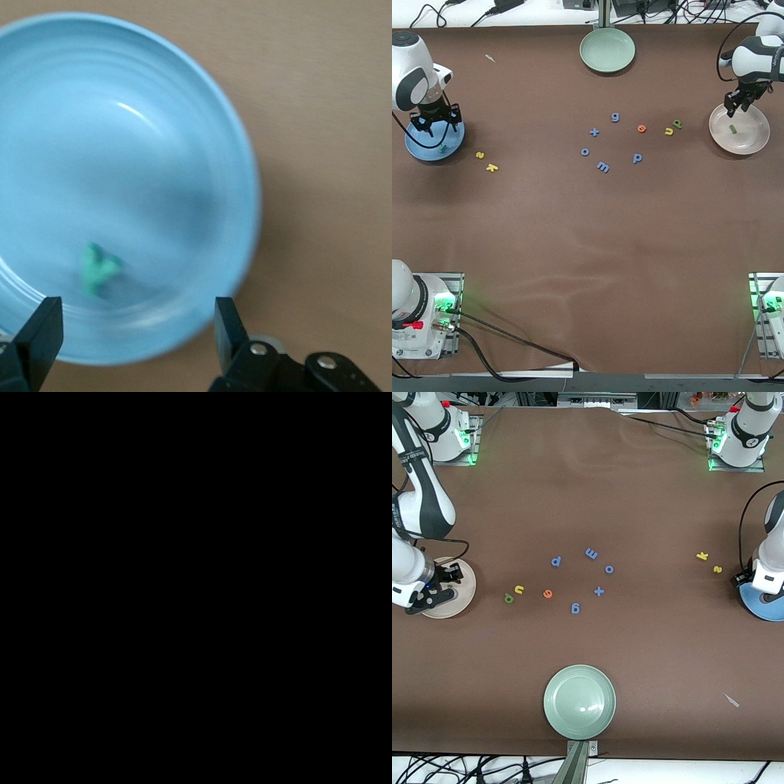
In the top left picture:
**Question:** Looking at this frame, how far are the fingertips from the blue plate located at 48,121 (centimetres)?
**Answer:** 11.9 centimetres

